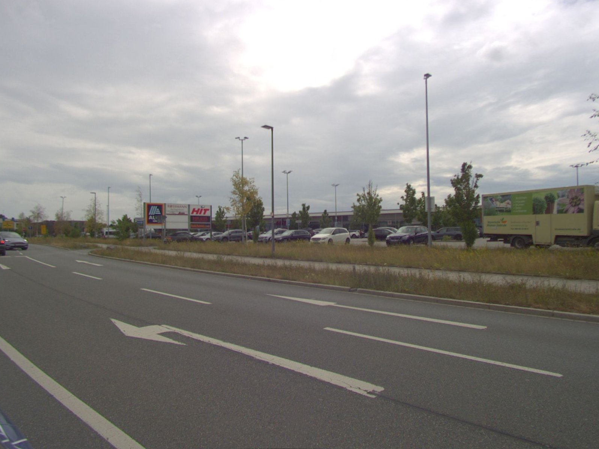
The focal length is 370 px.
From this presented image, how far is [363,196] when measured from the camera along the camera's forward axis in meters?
25.7

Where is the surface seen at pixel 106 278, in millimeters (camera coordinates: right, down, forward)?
(-6347, 1733, 12059)

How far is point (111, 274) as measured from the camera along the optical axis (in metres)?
13.5

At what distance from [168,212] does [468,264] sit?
34.3 metres

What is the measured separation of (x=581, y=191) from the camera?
19.6 m

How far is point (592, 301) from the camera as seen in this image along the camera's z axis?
7.63 meters

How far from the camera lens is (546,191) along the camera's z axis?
21213mm

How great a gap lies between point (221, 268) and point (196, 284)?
14.0 feet

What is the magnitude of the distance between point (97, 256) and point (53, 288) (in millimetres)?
16088

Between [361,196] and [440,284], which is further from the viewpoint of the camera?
[361,196]

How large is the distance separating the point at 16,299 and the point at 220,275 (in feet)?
21.2

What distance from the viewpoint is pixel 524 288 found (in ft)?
31.7

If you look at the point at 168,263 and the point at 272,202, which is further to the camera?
the point at 272,202

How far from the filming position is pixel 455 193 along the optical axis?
71.3 ft

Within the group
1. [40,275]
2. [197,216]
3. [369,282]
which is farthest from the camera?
[197,216]

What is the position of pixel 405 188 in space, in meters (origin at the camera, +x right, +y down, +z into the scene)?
(11.18, -3.72, 39.96)

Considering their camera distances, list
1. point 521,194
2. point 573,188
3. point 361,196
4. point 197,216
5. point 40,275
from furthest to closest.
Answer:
1. point 197,216
2. point 361,196
3. point 521,194
4. point 573,188
5. point 40,275

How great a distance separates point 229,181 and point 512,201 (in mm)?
17750

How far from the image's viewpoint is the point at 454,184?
21.2 m

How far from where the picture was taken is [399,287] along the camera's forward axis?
9.52 meters

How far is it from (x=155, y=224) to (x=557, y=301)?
39.0 meters

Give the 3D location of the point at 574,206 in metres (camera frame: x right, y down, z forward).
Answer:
(14.15, -0.90, 19.90)
